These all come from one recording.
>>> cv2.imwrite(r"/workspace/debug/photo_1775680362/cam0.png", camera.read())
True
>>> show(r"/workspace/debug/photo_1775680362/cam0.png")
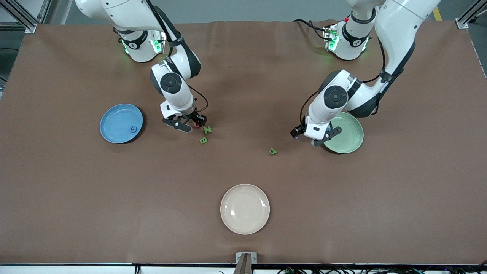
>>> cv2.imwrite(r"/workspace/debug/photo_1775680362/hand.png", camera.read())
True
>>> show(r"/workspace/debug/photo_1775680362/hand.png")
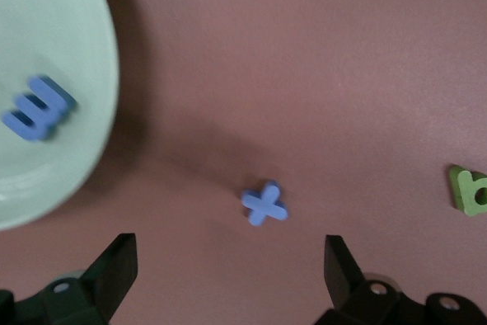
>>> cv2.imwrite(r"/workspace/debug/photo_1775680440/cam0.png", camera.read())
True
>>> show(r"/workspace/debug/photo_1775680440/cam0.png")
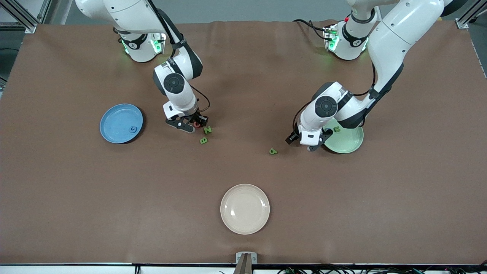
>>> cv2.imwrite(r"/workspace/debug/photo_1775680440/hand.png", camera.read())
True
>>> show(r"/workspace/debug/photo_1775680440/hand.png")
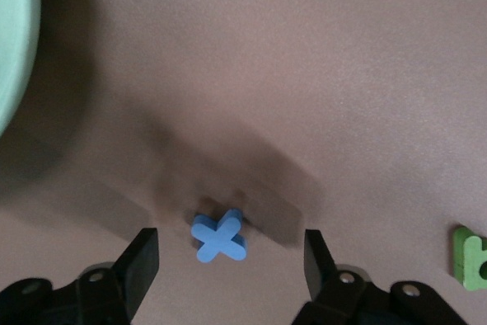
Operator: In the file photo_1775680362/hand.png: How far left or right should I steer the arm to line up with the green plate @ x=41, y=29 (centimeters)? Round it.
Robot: Left by 10 centimetres.
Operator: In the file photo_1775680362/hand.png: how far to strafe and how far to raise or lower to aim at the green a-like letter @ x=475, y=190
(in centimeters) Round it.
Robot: Right by 15 centimetres, then up by 2 centimetres.
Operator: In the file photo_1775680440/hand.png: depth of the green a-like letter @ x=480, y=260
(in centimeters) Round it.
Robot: 15 centimetres.
